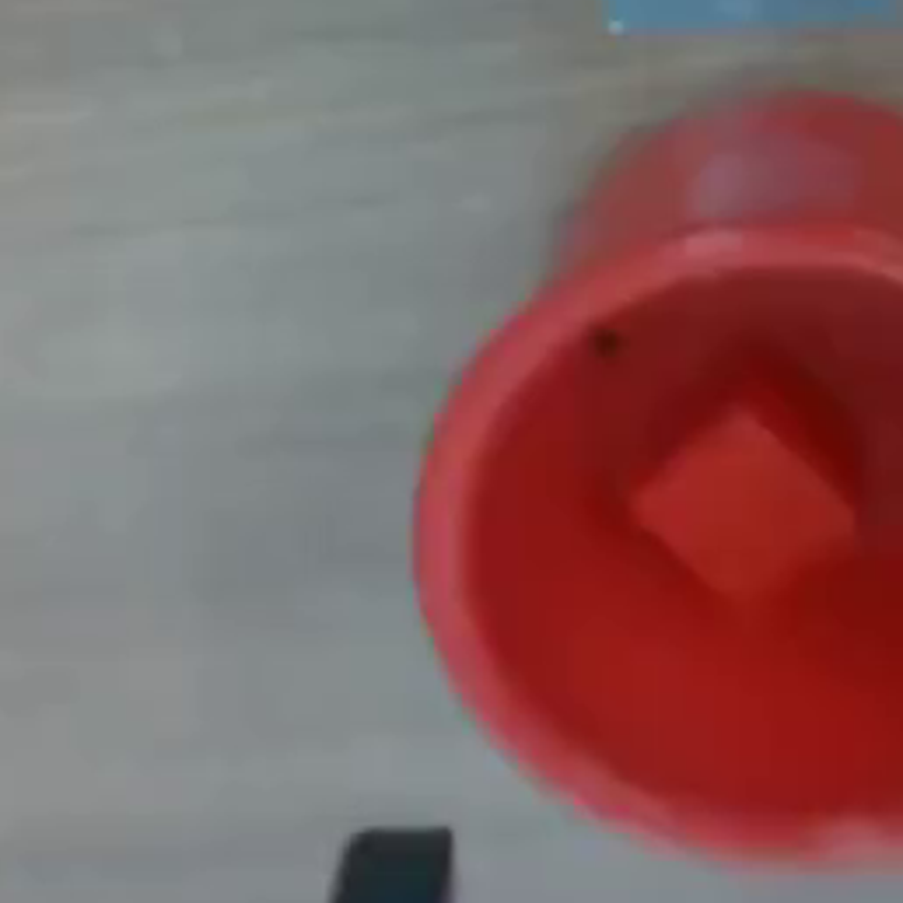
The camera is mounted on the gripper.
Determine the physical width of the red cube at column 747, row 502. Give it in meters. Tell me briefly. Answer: About 0.028 m.
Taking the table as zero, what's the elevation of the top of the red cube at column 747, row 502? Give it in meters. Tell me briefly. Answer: Its top is 0.032 m up.
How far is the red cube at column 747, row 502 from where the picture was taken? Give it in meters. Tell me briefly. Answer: Approximately 0.312 m.
